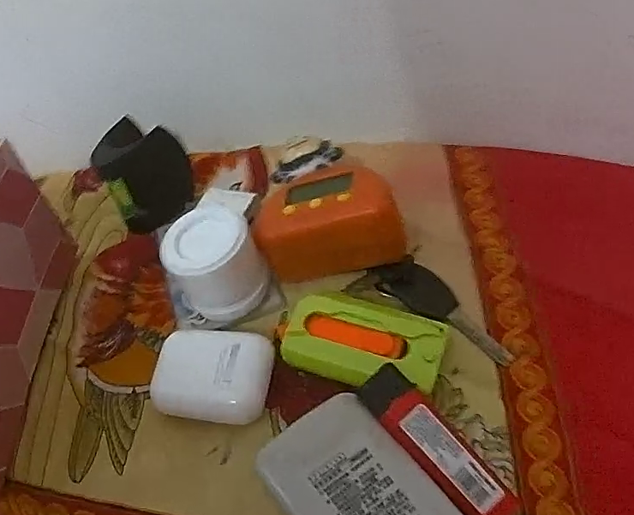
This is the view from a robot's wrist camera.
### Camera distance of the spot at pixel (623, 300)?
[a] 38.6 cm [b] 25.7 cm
b

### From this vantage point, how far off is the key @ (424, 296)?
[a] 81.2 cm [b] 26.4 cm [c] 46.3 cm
b

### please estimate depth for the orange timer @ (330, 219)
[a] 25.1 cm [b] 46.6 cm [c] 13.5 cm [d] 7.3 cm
a

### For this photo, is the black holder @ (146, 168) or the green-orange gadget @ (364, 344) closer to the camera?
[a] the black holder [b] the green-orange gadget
b

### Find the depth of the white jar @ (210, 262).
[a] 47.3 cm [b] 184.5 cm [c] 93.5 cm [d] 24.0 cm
d

